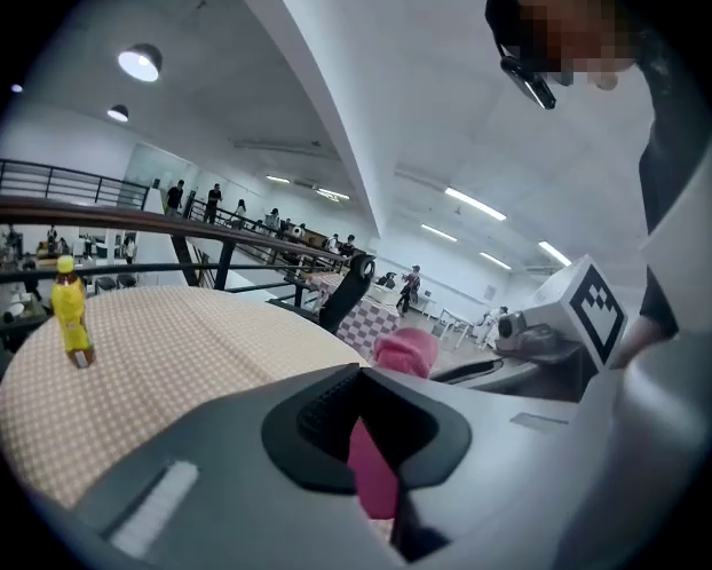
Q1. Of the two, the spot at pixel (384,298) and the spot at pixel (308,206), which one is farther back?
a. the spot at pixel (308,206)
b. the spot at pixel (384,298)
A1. a. the spot at pixel (308,206)

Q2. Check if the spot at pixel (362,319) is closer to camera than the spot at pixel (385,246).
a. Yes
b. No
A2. a. Yes

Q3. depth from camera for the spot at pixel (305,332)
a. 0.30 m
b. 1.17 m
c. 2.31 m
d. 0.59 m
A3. d. 0.59 m

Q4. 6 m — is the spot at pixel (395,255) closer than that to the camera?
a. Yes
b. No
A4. a. Yes

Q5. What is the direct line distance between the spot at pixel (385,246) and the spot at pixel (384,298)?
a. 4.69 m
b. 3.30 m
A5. b. 3.30 m

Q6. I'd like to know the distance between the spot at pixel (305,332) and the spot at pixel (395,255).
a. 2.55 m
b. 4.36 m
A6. b. 4.36 m

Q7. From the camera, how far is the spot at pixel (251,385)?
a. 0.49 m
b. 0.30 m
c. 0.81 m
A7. b. 0.30 m

